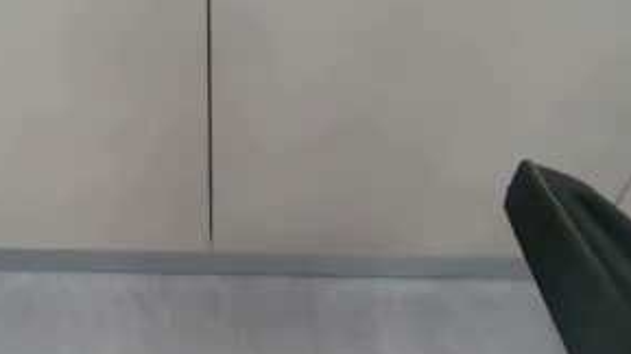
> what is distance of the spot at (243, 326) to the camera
About 80.3 cm from the camera.
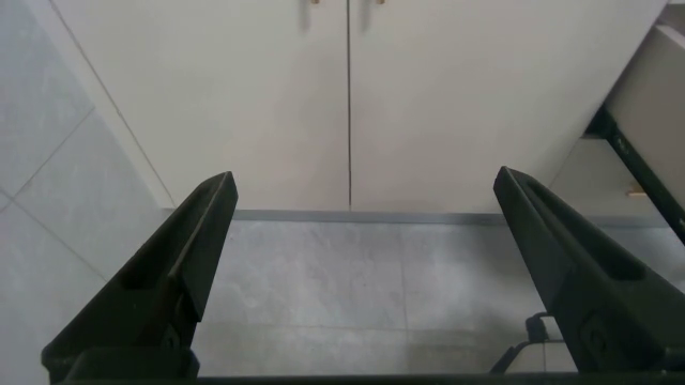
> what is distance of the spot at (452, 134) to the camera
About 59.7 cm from the camera.
